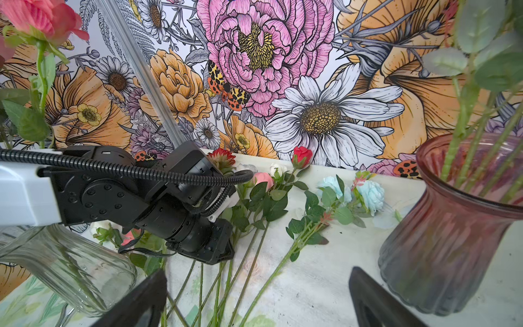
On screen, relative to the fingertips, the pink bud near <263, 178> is higher.
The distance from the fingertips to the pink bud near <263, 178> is 0.383 meters.
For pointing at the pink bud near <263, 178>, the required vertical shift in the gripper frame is down.
